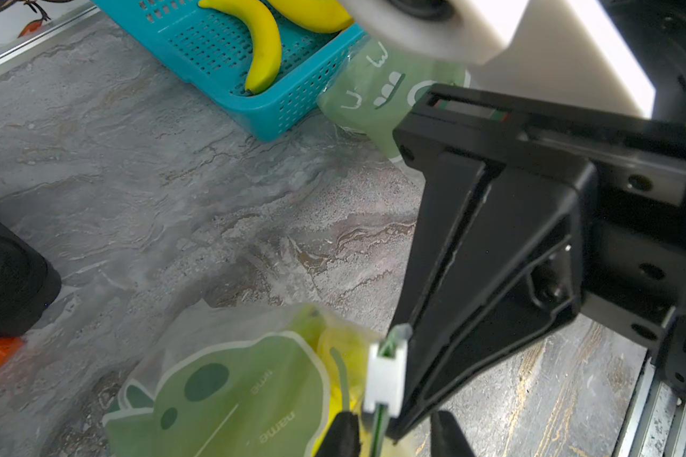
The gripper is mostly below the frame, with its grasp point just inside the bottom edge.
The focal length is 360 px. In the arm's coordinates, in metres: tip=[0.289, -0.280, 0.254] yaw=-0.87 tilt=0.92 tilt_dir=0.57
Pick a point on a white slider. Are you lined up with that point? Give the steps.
White slider: pixel (385, 379)
Where the gripper would land if it went straight down: (397, 432)
Error right in the picture ≈ -0.004 m
Error up in the picture ≈ 0.012 m
Picture right, in the arm's axes = (cos(yaw), sin(yaw)) = (cos(-0.87), sin(-0.87)) = (0.645, -0.764)
Picture up, in the arm's axes = (-sin(yaw), cos(yaw)) = (0.764, 0.645)
Move = error right × picture right + error up × picture up = -0.004 × (0.645, -0.764) + 0.012 × (0.764, 0.645) = (0.007, 0.011) m
Target = tip + move = (0.289, -0.280) + (0.007, 0.011) = (0.296, -0.269) m
Length of the move = √(0.007² + 0.011²) = 0.013 m
Lined up (within 0.02 m)? 0.013 < 0.02, so yes
